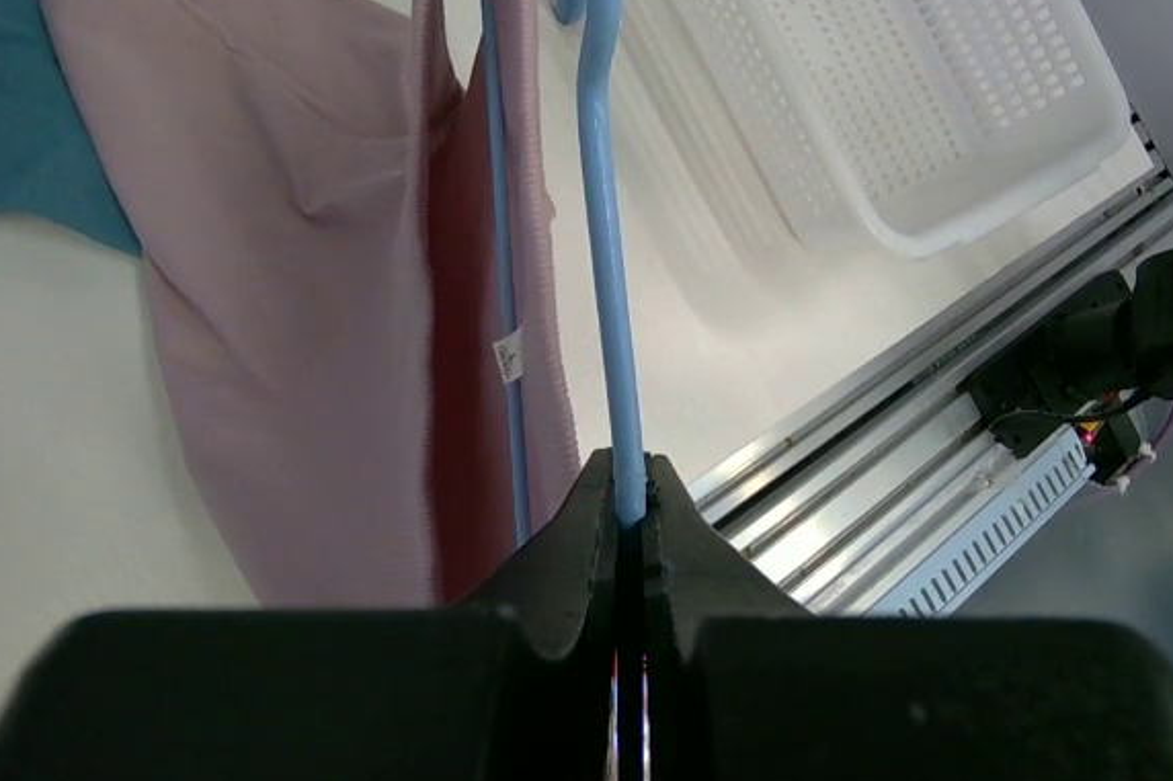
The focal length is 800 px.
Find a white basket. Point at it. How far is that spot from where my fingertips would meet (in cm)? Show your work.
Where the fingertips would meet: at (636, 459), depth ≈ 14.9 cm
White basket: at (901, 60), depth ≈ 59.2 cm
Forward = object depth - fingertip depth = 59.2 - 14.9 = 44.3 cm
Right of the fingertips ≈ 19.1 cm
Down from the fingertips ≈ -23.9 cm
Straight-line distance = √(forward² + right² + down²) = √(44.3² + 19.1² + (-23.9)²) = 53.8 cm
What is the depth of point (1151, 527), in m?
0.61
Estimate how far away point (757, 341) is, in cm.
50.2
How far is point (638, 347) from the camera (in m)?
0.47
